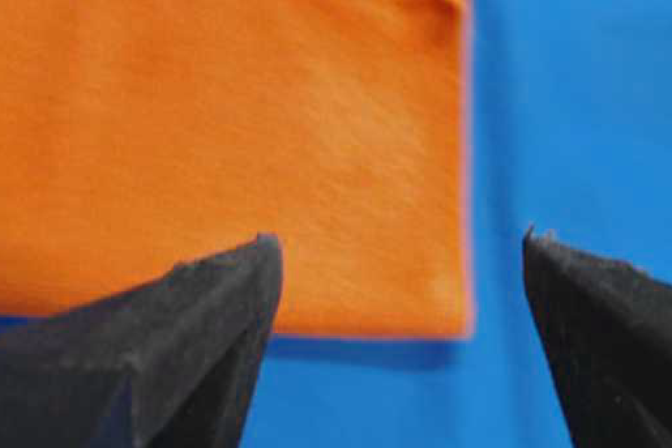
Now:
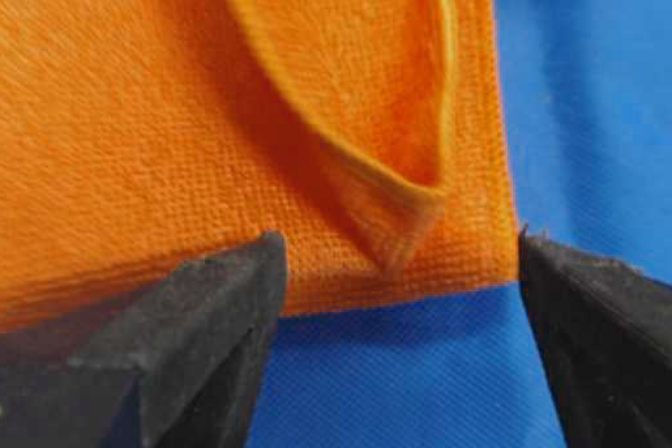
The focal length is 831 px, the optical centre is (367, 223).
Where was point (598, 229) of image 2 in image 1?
[513, 301]
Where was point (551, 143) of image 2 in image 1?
[489, 245]
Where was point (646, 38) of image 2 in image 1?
[554, 185]
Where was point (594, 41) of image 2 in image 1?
[522, 183]
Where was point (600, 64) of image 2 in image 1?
[524, 199]
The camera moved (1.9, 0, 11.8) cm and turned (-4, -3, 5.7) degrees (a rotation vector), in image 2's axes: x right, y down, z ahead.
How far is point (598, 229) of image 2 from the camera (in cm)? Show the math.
In image 1: (513, 301)
Lens distortion: small
Corrected for the turn = (513, 301) rotated by (4, 3, -5.7) degrees = (562, 226)
Disparity in x = 562 - 598 = -36 px
Pixels from centre = 562 - 367 = 195 px
Depth = (focal length * move right - pixels from centre * move ahead) / disparity = (831 * 1.9 - 195 * 11.8) / (-36) = (1578.9 - 2301) / (-36) = -722.1 / (-36) = 20.1 cm
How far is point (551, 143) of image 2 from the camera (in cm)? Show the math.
In image 1: (489, 245)
Lens distortion: small
Corrected for the turn = (489, 245) rotated by (4, 3, -5.7) degrees = (533, 172)
Disparity in y = 172 - 143 = 29 px
Pixels from centre = 172 - 223 = -51 px
Depth = (focal length * move down - pixels from centre * move ahead) / disparity = (831 * 0 - (-51) * 11.8) / 29 = (0 - (-601.8)) / 29 = 601.8 / 29 = 20.8 cm
